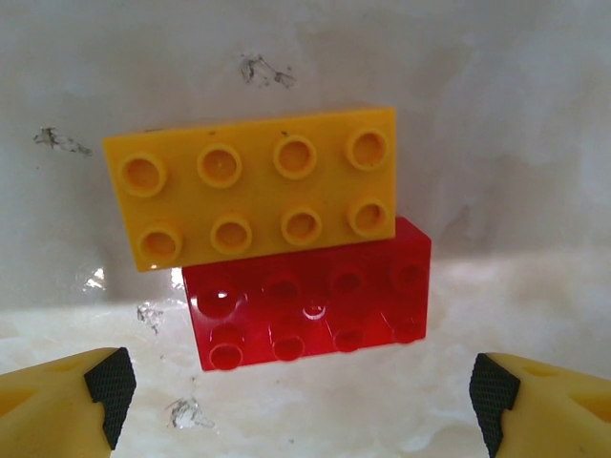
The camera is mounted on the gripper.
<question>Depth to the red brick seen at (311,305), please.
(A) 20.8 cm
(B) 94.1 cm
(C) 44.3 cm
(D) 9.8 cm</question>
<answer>(D) 9.8 cm</answer>
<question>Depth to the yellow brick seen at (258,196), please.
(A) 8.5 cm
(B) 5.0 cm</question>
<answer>(A) 8.5 cm</answer>
